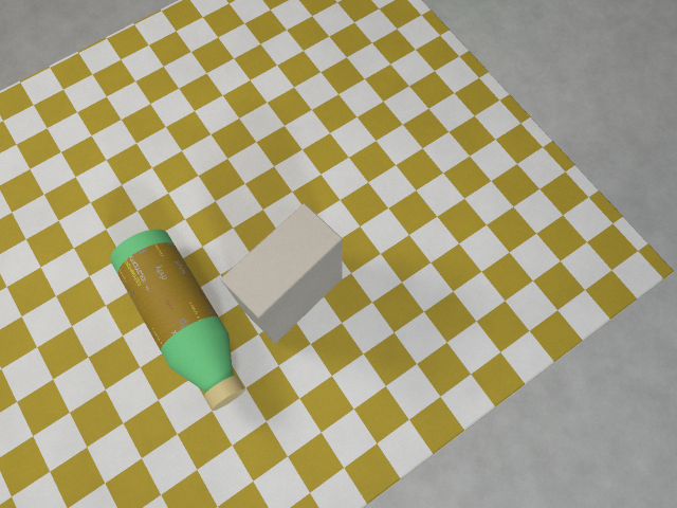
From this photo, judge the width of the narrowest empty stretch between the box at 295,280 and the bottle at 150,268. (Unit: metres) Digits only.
0.020
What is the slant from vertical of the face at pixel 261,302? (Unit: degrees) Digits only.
90
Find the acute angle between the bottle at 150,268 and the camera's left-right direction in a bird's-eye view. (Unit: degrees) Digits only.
56
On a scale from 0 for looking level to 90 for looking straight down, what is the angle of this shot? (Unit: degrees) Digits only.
71
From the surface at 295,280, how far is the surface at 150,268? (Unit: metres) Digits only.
0.136
